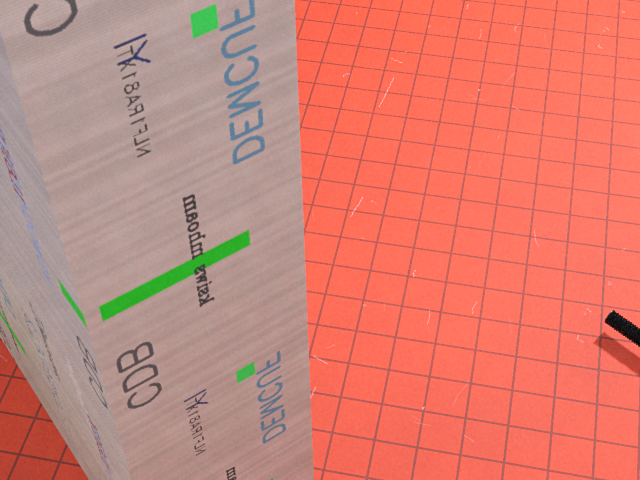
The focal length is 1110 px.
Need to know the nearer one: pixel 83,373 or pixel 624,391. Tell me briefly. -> Should be pixel 83,373.
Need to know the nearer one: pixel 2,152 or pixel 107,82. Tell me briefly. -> Should be pixel 107,82.
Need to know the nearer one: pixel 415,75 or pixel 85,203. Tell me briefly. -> Should be pixel 85,203.
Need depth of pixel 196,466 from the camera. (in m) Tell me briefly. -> I'd estimate 0.295m.
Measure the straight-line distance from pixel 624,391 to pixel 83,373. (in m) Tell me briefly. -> It's about 0.208m.
